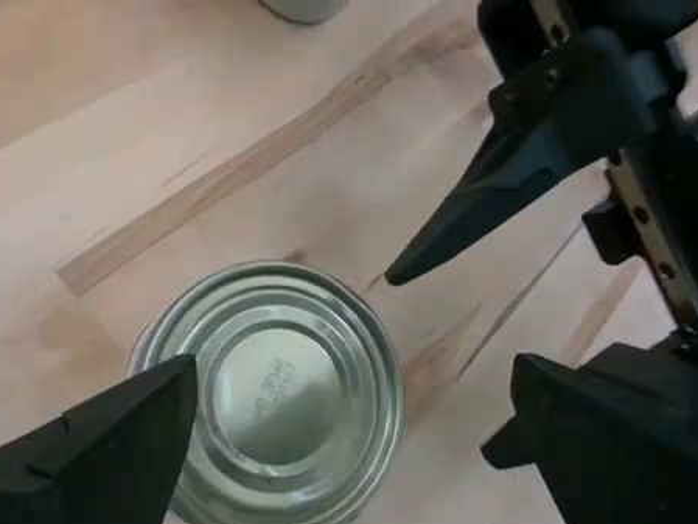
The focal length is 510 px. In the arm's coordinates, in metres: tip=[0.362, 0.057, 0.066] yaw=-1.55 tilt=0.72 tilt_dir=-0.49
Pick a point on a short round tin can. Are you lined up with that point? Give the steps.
Short round tin can: at (266, 400)
Spot straight below the gripper: (294, 383)
Offset right in the image ≈ -0.008 m
Offset up in the image ≈ -0.005 m
Image right, in the arm's axes = (cos(yaw), sin(yaw)) = (cos(-1.55), sin(-1.55)) = (0.021, -1.000)
Image up, in the arm's axes = (-sin(yaw), cos(yaw)) = (1.000, 0.021)
Move = offset right × image right + offset up × image up = -0.008 × (0.021, -1.000) + (-0.005) × (1.000, 0.021) = (-0.005, 0.008) m
Target = tip + move = (0.362, 0.057) + (-0.005, 0.008) = (0.357, 0.065) m
Distance to move = √((-0.005)² + 0.008²) = 0.009 m
Lined up (within 0.02 m)? 0.009 < 0.02, so yes
